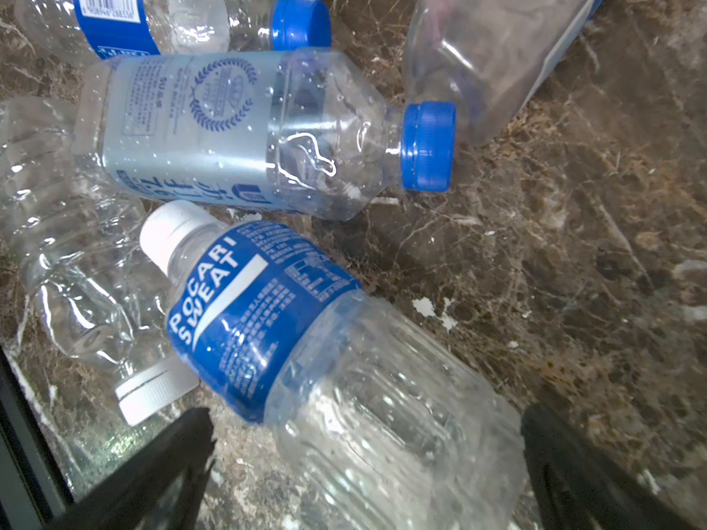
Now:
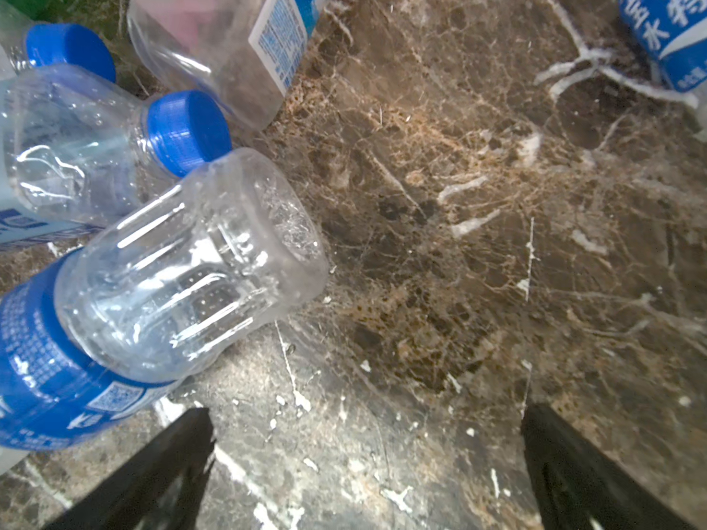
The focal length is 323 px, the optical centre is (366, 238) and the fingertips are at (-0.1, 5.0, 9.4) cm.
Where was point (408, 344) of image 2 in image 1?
[602, 421]
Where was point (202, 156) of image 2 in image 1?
[446, 178]
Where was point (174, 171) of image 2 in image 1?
[408, 184]
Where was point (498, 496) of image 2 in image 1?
out of view
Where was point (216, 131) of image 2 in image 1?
[452, 146]
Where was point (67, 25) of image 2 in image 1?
out of view
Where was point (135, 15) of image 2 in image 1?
[429, 11]
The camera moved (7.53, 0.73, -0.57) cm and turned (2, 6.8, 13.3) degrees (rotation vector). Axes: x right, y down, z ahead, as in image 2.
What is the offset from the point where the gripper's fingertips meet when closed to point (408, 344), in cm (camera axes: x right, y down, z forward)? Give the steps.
Match in image 1: (602, 421)
Lens distortion: small
Without the rotation = (602, 421) rotated by (-2, -6.8, -13.3) degrees = (585, 369)
Shift in x = 585 - 408 = 177 px
Pixels from centre = 585 - 366 = 219 px
Depth = (focal length * move right - pixels from centre * move ahead) / shift = (323 * 7.53 - 219 * (-0.57)) / 177 = (2432.19 - (-124.83)) / 177 = 2557.02 / 177 = 14.4 cm
Right of the camera: about 1.9 cm
Down from the camera: about 4.5 cm
From the fingertips = (right, down, depth) - fingertips = (1.9, 4.5, 14.4) - (-0.1, 5.0, 9.4) = (2.0, -0.5, 5.0) cm
Between the fingers? no
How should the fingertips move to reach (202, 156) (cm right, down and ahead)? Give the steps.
Match in image 1: (446, 178)
Lens distortion: small
Without the rotation = (446, 178) rotated by (-2, -6.8, -13.3) degrees = (392, 179)
Shift in x = 392 - 202 = 190 px
Pixels from centre = 392 - 366 = 26 px
Depth = (focal length * move right - pixels from centre * move ahead) / shift = (323 * 7.53 - 26 * (-0.57)) / 190 = (2432.19 - (-14.82)) / 190 = 2447.01 / 190 = 12.9 cm
Right of the camera: about -6.6 cm
Down from the camera: about -3.0 cm
From the fingertips = (right, down, depth) - fingertips = (-6.6, -3.0, 12.9) - (-0.1, 5.0, 9.4) = (-6.5, -8.0, 3.5) cm
Between the fingers? no
